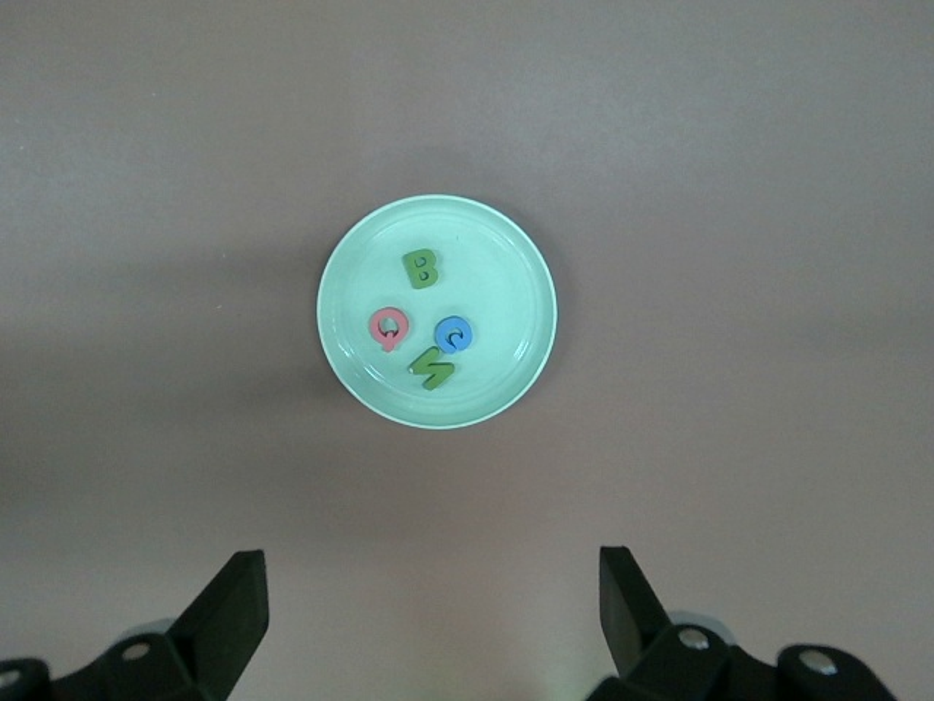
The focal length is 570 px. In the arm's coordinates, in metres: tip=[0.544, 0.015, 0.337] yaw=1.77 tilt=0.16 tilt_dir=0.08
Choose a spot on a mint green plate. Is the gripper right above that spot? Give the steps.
Mint green plate: at (488, 278)
Going straight down, the gripper lands at: (461, 314)
Offset right in the picture: about 0.023 m
Offset up in the picture: about 0.031 m
Picture right, in the arm's axes = (cos(yaw), sin(yaw)) = (cos(1.77), sin(1.77)) = (-0.198, 0.980)
Picture up, in the arm's axes = (-sin(yaw), cos(yaw)) = (-0.980, -0.198)
Move = offset right * picture right + offset up * picture up = 0.023 * (-0.198, 0.980) + 0.031 * (-0.980, -0.198) = (-0.035, 0.016) m
Target = tip + move = (0.544, 0.015) + (-0.035, 0.016) = (0.509, 0.031) m
Distance to move = sqrt((-0.035)^2 + 0.016^2) = 0.038 m
Lined up (within 0.02 m)? 0.038 >= 0.02, so no
